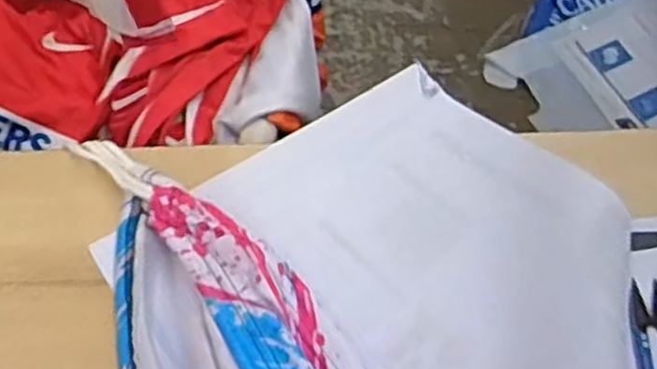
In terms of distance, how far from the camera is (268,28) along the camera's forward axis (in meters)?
0.669

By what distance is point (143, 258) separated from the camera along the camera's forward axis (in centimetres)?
47.1

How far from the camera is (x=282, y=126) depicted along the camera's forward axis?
61.7 cm

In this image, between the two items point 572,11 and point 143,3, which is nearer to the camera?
point 143,3

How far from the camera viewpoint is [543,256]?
487 millimetres

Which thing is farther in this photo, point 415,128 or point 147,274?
point 415,128

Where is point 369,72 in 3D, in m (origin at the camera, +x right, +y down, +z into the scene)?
(0.080, -0.226, 1.530)

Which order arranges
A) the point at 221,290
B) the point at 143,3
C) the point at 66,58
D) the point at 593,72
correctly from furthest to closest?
the point at 593,72, the point at 66,58, the point at 143,3, the point at 221,290

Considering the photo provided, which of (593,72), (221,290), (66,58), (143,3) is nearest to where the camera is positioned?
(221,290)

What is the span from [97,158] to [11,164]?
0.062 meters

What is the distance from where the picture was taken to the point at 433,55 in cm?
157.0

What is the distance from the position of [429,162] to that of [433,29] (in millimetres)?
1123

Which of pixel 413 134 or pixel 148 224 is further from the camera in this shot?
pixel 413 134

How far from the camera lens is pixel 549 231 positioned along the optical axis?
0.488 metres

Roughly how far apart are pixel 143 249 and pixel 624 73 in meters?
1.343

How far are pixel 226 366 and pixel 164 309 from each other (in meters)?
0.056

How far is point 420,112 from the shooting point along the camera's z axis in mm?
556

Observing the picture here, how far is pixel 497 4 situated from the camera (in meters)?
1.673

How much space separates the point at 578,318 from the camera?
477 mm

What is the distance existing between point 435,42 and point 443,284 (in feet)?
3.790

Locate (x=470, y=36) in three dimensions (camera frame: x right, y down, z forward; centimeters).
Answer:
(28.7, -30.5, 159.5)

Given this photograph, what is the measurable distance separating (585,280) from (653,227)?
0.073 metres

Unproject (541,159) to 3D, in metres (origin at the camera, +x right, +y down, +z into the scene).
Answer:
(0.135, -0.016, 0.505)
